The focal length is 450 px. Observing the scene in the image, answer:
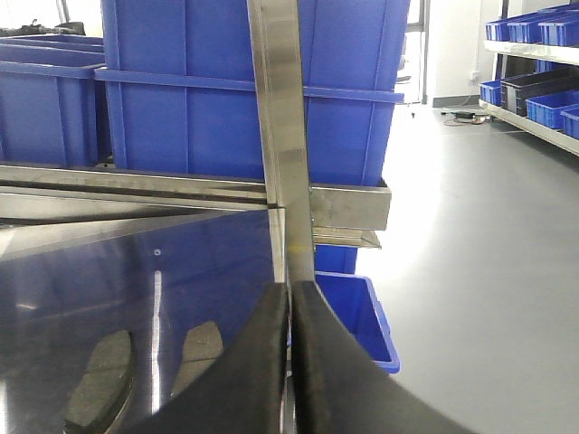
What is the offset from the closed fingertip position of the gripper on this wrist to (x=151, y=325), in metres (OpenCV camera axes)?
(-0.127, 0.084, 0.290)

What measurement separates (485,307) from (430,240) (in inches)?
26.57

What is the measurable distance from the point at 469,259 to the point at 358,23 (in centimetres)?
209.5

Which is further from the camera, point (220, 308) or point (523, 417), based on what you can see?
point (523, 417)

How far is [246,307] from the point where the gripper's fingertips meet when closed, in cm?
31.6

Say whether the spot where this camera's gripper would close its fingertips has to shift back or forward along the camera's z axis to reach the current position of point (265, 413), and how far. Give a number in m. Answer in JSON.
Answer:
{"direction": "back", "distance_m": 0.058}

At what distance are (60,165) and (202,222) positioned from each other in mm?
279

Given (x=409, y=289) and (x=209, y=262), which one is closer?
(x=209, y=262)

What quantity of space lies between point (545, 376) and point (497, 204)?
165.5cm

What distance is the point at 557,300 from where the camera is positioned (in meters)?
2.130

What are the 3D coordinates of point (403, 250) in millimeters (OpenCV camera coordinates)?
(668, 288, 2627)

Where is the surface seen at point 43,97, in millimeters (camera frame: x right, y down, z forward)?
(-385, -163, 703)

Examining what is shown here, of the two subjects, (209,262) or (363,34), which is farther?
(363,34)

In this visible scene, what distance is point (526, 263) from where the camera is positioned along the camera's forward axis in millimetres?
2435

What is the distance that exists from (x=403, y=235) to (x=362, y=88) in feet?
7.186

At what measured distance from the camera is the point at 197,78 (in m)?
0.694

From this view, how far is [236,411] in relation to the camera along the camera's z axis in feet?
0.205

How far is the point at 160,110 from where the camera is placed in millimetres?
720

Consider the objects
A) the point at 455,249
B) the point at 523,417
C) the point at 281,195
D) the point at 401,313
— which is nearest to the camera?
the point at 281,195

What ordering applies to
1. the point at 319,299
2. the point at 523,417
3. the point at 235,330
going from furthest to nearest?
the point at 523,417 > the point at 235,330 > the point at 319,299

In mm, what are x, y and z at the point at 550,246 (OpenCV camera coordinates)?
(1491, 261, 2583)

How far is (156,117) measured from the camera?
0.723m

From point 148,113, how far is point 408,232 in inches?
91.88

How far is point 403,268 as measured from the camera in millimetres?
2431

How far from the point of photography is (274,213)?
66.5cm

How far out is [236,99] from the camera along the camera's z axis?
711mm

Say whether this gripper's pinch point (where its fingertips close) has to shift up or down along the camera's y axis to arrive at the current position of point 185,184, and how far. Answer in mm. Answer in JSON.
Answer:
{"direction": "up", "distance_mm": 56}
